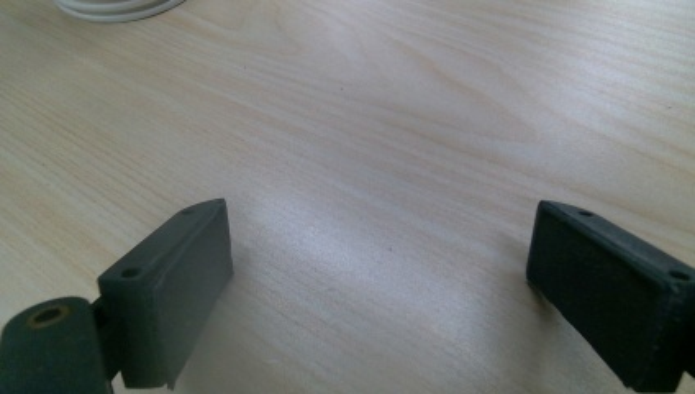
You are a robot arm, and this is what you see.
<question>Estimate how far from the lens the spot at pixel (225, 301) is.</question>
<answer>Somewhere near 9.7 cm.</answer>
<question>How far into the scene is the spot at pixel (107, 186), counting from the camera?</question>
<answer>Looks like 11.4 cm.</answer>
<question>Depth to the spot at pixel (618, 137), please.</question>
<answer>Somewhere near 12.1 cm.</answer>
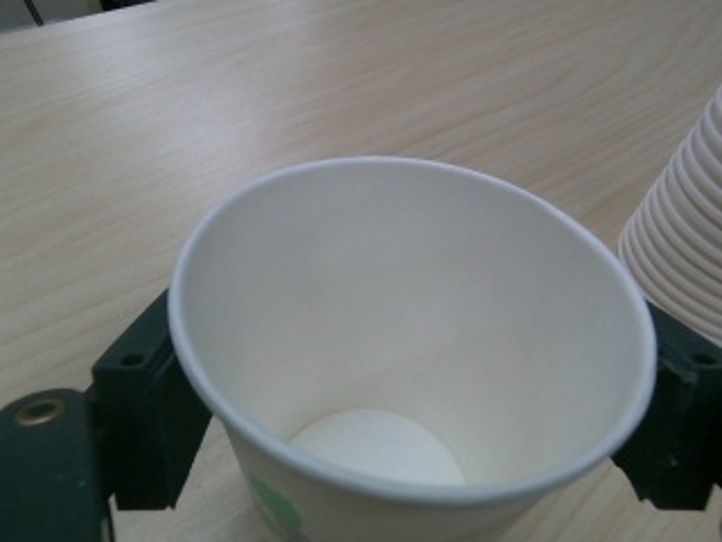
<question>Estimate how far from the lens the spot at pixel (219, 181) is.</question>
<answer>Somewhere near 21.1 cm.</answer>
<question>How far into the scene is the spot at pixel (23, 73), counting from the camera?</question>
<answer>Looks like 25.7 cm.</answer>
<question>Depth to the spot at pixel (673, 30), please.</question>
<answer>Somewhere near 35.8 cm.</answer>
